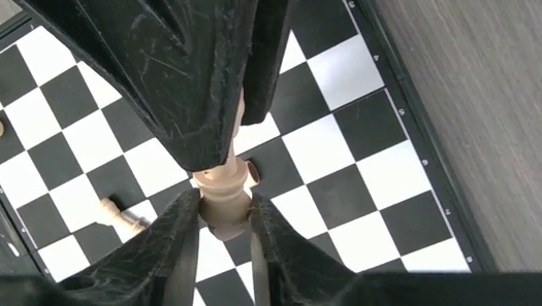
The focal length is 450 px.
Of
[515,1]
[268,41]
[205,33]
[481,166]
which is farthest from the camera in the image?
[481,166]

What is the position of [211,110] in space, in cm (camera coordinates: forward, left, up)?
(10.0, 1.4, 1.0)

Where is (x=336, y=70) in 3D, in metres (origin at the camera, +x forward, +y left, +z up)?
(0.283, -0.040, 0.052)

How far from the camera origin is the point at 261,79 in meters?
0.117

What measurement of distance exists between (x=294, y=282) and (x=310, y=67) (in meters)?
0.224

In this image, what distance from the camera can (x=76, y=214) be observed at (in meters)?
0.325

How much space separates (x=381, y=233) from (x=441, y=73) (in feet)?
0.363

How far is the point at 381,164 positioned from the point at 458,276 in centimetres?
26.2

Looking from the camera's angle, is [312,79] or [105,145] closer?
[312,79]

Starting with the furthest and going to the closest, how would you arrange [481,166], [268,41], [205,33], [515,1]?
[481,166] > [515,1] > [268,41] > [205,33]

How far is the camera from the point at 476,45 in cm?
29.1

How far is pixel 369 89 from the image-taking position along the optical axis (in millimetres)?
283

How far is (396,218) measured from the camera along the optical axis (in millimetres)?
298

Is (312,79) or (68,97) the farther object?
(68,97)

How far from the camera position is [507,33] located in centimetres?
28.8

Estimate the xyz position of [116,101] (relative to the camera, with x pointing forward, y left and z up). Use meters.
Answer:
(0.303, 0.108, 0.036)

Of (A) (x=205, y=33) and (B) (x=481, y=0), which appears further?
(B) (x=481, y=0)

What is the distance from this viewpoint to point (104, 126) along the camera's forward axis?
1.011 feet

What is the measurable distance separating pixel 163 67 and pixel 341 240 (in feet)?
0.763

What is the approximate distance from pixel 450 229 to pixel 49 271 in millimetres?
298

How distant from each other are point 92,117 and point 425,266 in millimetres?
249

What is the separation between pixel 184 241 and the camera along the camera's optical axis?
0.116m

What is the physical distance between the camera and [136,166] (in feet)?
1.021
